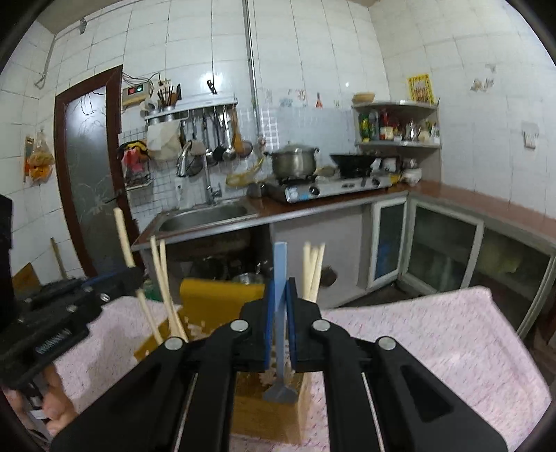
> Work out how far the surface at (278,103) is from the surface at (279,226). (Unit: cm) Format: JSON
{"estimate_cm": 92.3}
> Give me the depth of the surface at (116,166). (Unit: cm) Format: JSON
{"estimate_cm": 107.3}
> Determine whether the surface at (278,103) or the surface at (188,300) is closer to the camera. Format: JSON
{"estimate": "surface at (188,300)"}
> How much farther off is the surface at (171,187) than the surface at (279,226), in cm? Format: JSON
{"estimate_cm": 27.1}
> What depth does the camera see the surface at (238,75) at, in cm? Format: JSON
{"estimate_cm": 116.4}
